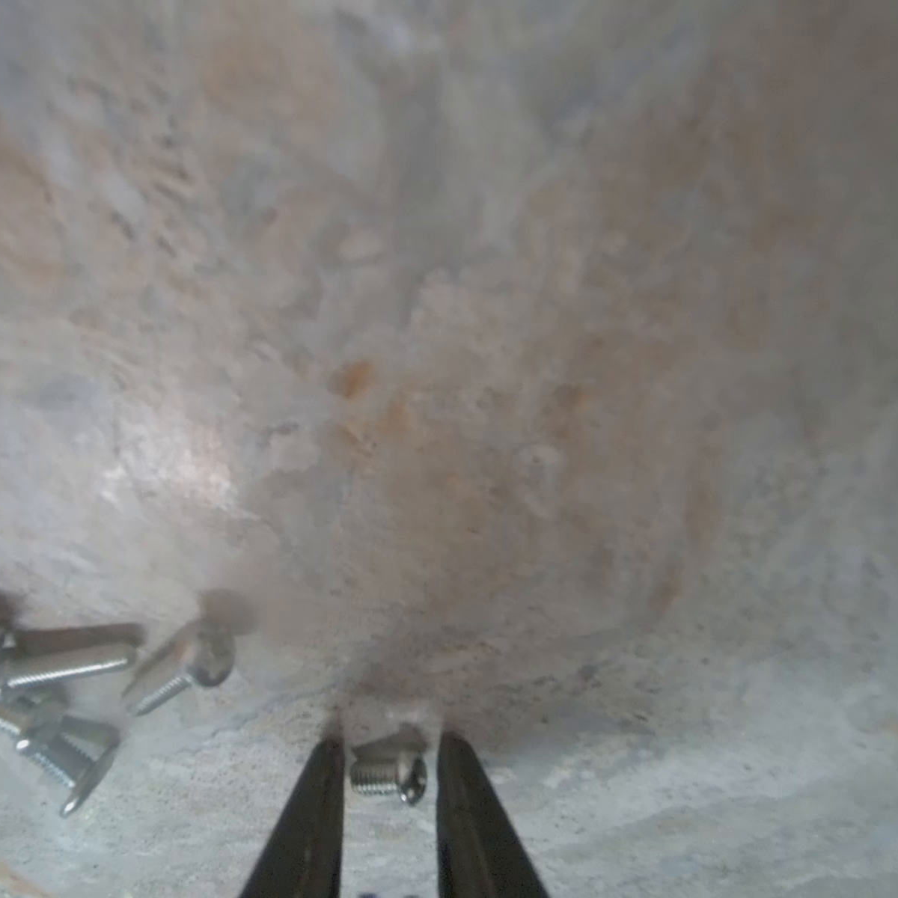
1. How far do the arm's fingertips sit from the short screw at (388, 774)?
0.2 cm
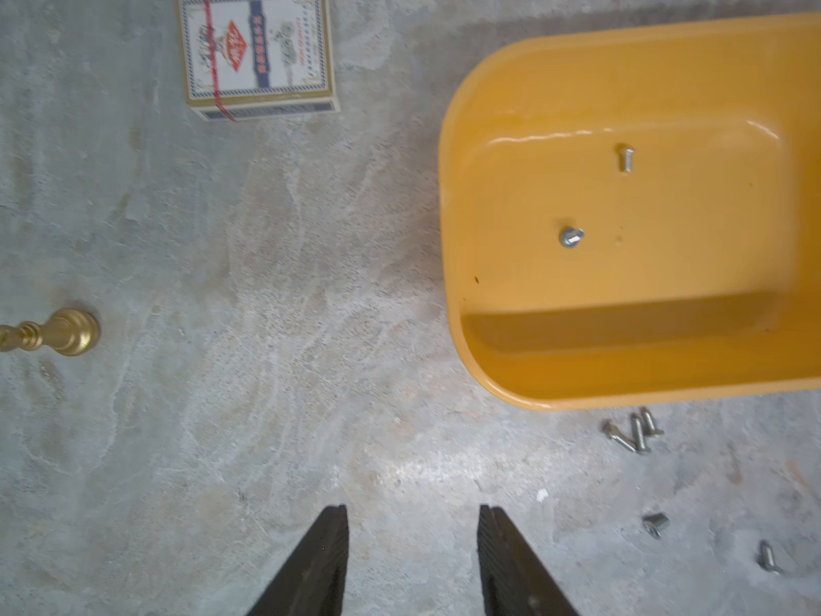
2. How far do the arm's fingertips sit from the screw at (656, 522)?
23.4 cm
